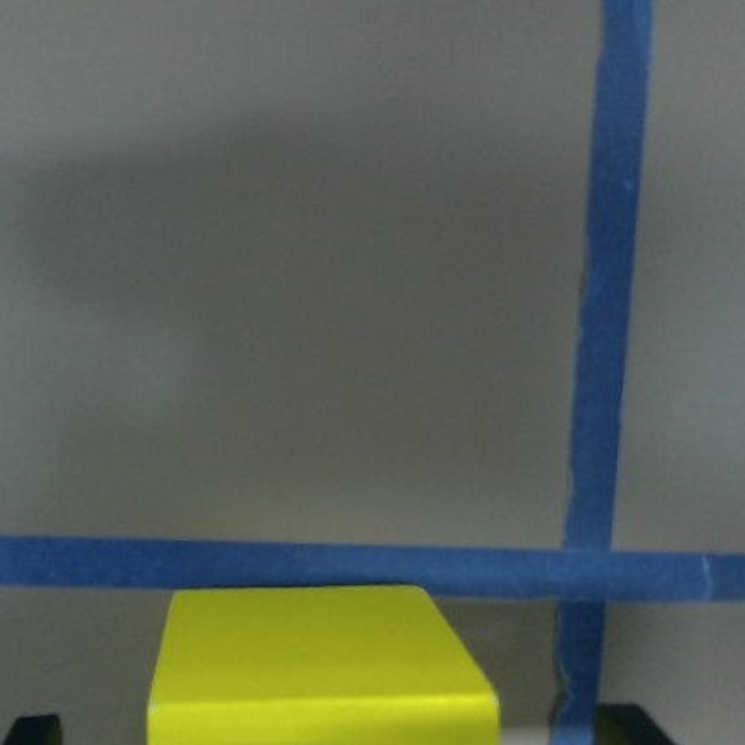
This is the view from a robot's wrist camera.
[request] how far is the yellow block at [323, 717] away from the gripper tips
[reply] That's about 0.045 m.
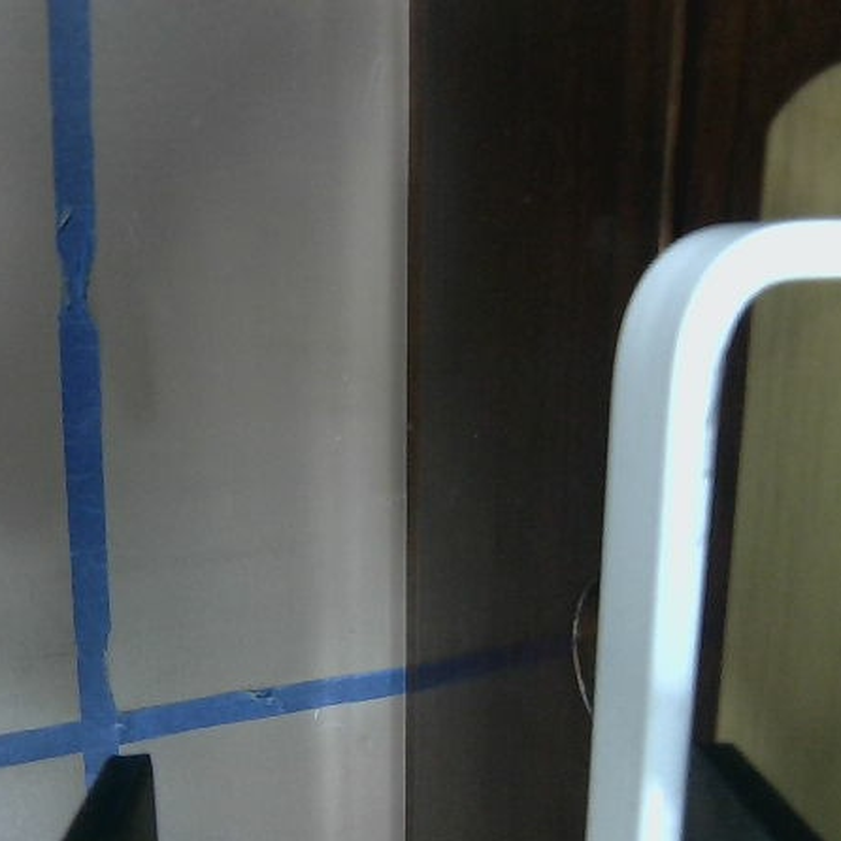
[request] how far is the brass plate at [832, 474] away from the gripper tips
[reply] That's about 0.087 m.
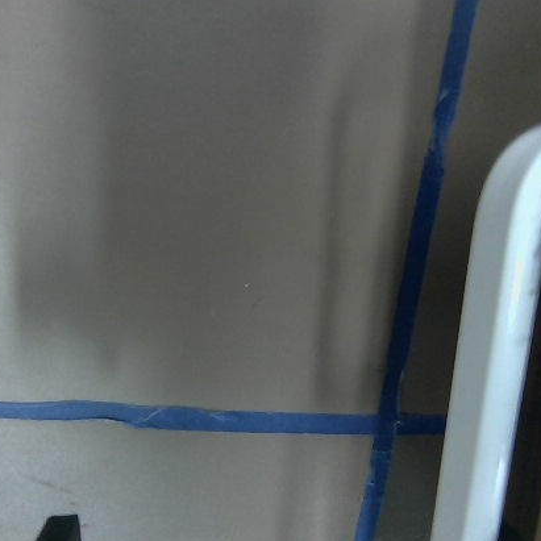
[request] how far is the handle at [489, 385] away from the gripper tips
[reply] That's about 0.068 m.
